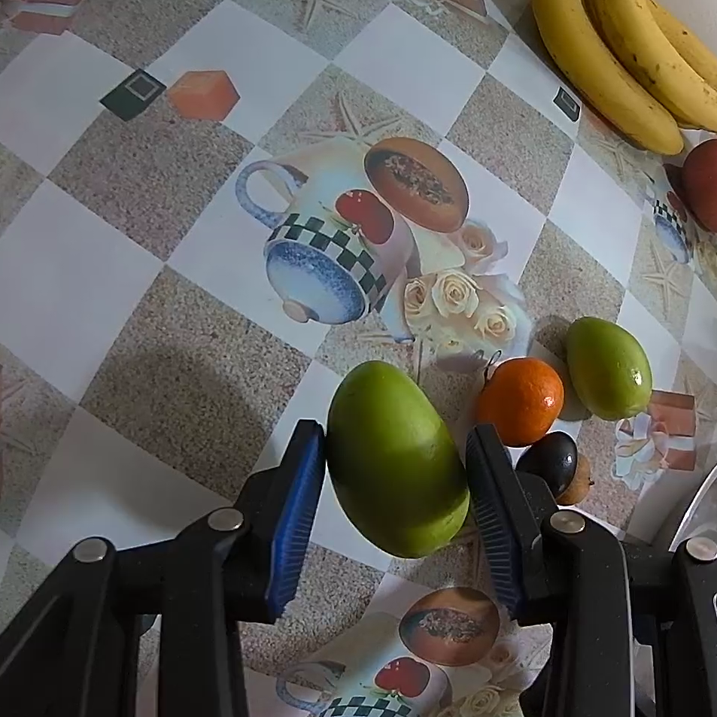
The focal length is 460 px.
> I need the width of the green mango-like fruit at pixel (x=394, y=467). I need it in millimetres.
35 millimetres
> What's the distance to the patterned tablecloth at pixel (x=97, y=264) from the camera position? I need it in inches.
5.9 inches
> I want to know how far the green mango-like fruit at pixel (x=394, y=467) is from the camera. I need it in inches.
4.3 inches
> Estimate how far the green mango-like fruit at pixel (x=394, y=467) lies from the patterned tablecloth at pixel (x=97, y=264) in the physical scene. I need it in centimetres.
13.1 centimetres
